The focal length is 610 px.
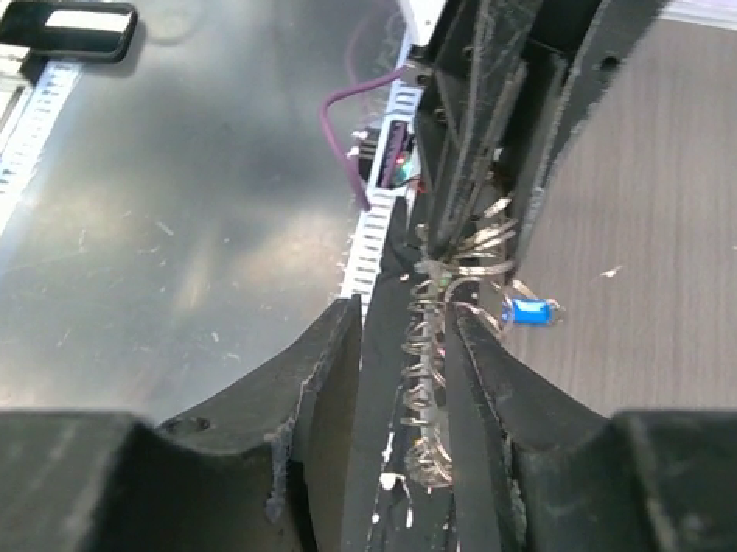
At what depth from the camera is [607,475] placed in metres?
0.04

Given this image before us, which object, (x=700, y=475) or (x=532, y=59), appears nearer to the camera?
(x=700, y=475)

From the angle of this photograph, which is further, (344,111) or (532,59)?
(344,111)

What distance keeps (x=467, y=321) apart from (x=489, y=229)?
86mm

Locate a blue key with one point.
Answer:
(529,313)

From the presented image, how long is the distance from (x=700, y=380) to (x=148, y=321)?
49.2cm

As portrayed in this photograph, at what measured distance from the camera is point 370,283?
22.05 inches

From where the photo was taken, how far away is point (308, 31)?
662mm

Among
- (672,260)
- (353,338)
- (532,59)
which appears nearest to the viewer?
(353,338)

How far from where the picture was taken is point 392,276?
1.833ft

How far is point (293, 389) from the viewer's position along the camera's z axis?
0.299ft

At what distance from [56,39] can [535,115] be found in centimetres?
63.1

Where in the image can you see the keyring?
[433,352]

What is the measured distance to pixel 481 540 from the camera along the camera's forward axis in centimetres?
7.8

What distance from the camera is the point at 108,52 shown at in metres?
0.65

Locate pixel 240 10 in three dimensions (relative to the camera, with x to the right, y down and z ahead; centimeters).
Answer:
(-14.4, -29.9, 67.8)

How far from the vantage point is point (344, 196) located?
59.3 centimetres

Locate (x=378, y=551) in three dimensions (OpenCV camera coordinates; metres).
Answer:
(0.009, 0.215, 0.488)

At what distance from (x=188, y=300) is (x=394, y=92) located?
0.29m
